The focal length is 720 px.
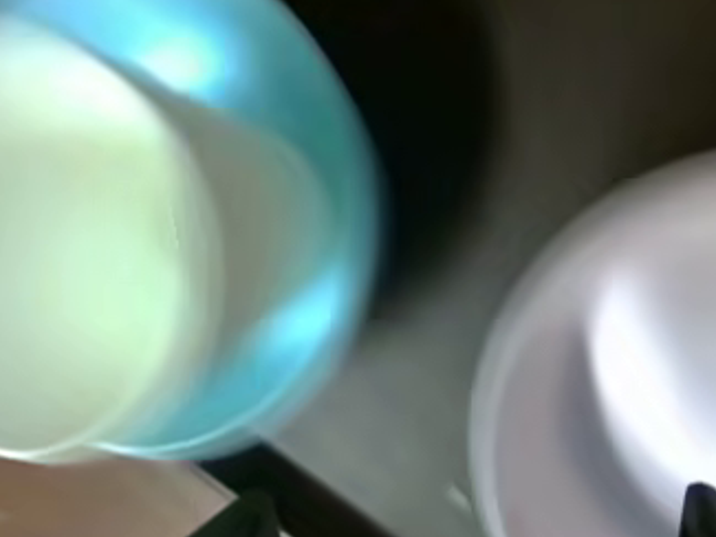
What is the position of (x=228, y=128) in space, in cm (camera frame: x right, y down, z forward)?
(-2.4, -2.6, 14.1)

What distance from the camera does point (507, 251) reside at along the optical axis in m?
0.188

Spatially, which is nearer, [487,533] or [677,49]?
[677,49]

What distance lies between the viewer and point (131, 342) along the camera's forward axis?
125 millimetres

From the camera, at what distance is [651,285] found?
171 millimetres

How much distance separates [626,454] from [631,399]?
1.5 cm

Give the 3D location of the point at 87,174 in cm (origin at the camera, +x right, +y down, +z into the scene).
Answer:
(-4.3, -1.5, 12.4)

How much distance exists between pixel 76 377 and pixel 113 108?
0.151 ft

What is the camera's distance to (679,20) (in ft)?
0.547

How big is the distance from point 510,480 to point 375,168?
9.0 centimetres

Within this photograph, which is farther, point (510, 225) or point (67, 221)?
point (510, 225)

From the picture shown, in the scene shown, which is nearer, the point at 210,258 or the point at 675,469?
the point at 210,258

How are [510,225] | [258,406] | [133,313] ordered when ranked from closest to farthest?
[133,313], [258,406], [510,225]

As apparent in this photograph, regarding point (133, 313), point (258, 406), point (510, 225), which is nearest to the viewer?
point (133, 313)

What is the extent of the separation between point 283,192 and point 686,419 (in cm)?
11.4

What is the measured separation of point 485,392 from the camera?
16.9 cm

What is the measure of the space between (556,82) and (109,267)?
116 mm

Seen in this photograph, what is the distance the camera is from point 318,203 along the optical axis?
0.154m

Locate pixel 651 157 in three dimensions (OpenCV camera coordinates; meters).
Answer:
(0.074, -0.028, 0.172)

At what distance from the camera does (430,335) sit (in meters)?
0.198

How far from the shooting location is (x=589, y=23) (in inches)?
6.88

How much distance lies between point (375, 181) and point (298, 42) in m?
0.053

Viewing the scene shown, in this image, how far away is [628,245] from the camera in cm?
17.3
